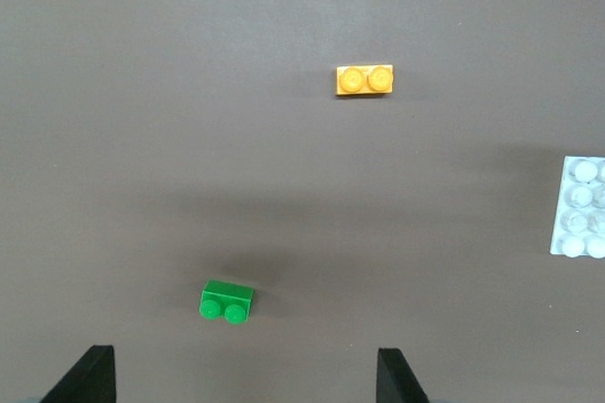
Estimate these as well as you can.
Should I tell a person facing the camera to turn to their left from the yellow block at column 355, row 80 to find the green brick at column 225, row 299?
No.
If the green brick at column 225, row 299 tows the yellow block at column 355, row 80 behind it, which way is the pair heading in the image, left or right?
Left.
